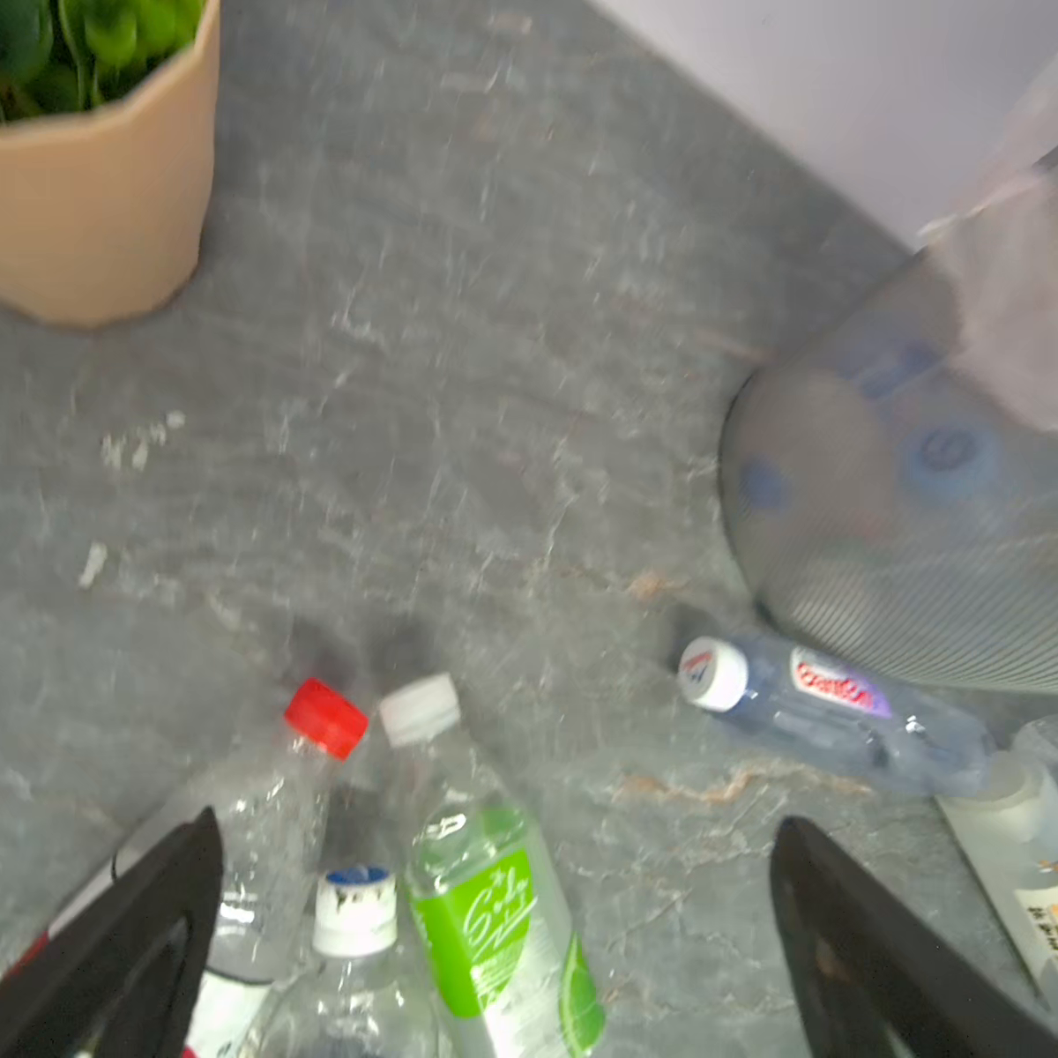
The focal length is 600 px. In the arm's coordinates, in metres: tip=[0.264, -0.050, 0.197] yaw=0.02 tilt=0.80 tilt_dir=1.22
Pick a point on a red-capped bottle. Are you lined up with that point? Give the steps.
Red-capped bottle: at (278, 816)
Where the gripper would land if it went straight down: (335, 764)
Error right in the image ≈ -0.020 m
Error up in the image ≈ -0.016 m
Image right, in the arm's axes = (cos(yaw), sin(yaw)) = (cos(0.02), sin(0.02)) = (1.000, 0.020)
Image up, in the arm's axes = (-sin(yaw), cos(yaw)) = (-0.020, 1.000)
Move = error right × image right + error up × image up = -0.020 × (1.000, 0.020) + (-0.016) × (-0.020, 1.000) = (-0.020, -0.016) m
Target = tip + move = (0.264, -0.050) + (-0.020, -0.016) = (0.244, -0.066) m
Distance to move = √((-0.020)² + (-0.016)²) = 0.026 m
Lined up (within 0.02 m)? 0.026 ≥ 0.02, so no
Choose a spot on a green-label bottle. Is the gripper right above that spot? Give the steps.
Green-label bottle: at (483, 915)
Where the gripper would land if it went straight down: (335, 764)
Error right in the image ≈ 0.053 m
Error up in the image ≈ -0.049 m
Image right, in the arm's axes = (cos(yaw), sin(yaw)) = (cos(0.02), sin(0.02)) = (1.000, 0.020)
Image up, in the arm's axes = (-sin(yaw), cos(yaw)) = (-0.020, 1.000)
Move = error right × image right + error up × image up = 0.053 × (1.000, 0.020) + (-0.049) × (-0.020, 1.000) = (0.054, -0.048) m
Target = tip + move = (0.264, -0.050) + (0.054, -0.048) = (0.318, -0.098) m
Distance to move = √(0.054² + (-0.048)²) = 0.072 m
Lined up (within 0.02 m)? 0.072 ≥ 0.02, so no
